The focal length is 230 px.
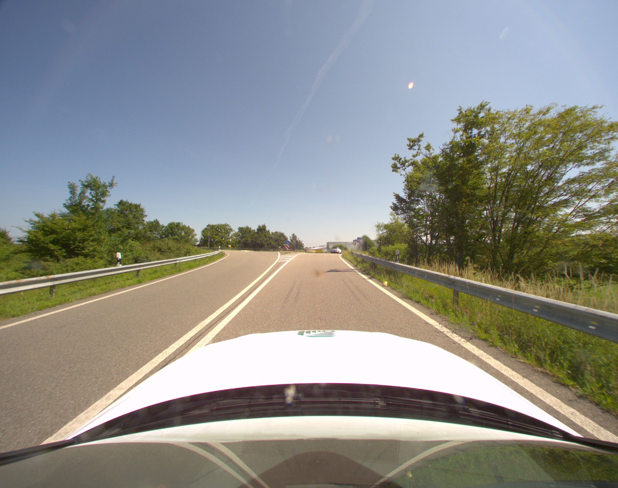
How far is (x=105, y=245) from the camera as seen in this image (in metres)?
12.7

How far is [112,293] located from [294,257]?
63.3ft

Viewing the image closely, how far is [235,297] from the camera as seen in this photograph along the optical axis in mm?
6654

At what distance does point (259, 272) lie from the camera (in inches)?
493

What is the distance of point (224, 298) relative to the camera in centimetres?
658

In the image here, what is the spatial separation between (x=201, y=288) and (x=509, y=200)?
44.5 feet

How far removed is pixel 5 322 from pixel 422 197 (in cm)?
2063

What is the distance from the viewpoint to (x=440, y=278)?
5947 millimetres

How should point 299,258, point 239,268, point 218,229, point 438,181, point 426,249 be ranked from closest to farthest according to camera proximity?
point 438,181 → point 239,268 → point 426,249 → point 299,258 → point 218,229

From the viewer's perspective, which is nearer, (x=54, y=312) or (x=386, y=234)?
(x=54, y=312)

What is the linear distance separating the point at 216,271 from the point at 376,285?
373 inches

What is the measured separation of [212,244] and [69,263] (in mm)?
63655

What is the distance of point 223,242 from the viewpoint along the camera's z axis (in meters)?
71.3

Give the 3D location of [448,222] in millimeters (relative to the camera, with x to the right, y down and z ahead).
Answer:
(7039, -1053, 12046)

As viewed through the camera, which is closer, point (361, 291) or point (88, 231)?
point (361, 291)

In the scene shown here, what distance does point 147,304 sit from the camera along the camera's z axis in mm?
6134

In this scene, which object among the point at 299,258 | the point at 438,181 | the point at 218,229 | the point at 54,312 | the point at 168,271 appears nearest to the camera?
the point at 54,312

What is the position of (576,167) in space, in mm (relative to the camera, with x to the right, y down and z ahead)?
(10634, -2978, 9341)

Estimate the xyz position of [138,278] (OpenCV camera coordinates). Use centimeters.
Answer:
(-743, 150, 983)

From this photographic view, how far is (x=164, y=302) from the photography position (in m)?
6.24

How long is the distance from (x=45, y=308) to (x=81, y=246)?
7.78 meters

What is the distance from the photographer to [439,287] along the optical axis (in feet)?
20.0
